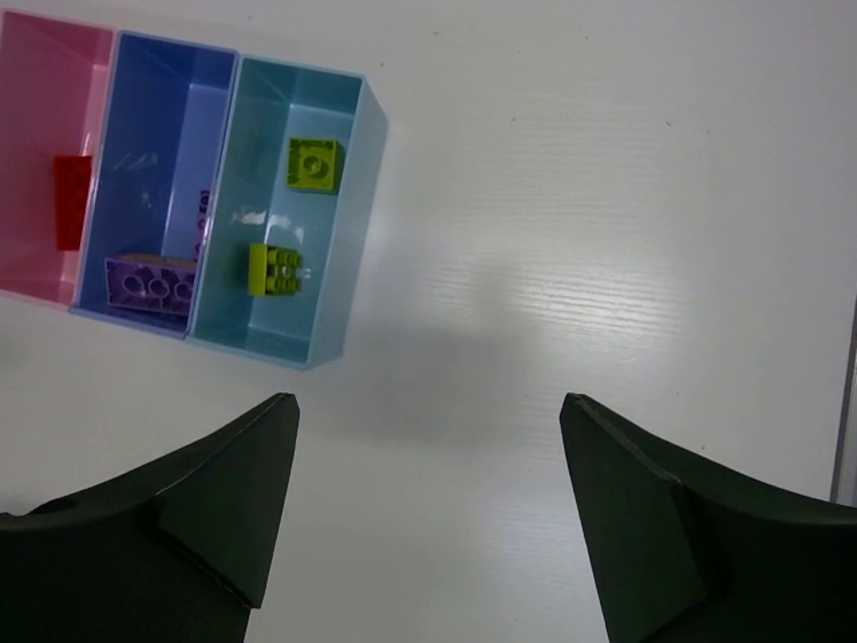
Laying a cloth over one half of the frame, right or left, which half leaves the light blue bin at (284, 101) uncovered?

right

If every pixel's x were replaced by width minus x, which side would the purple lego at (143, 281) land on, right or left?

right

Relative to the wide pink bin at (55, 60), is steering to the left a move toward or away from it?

toward

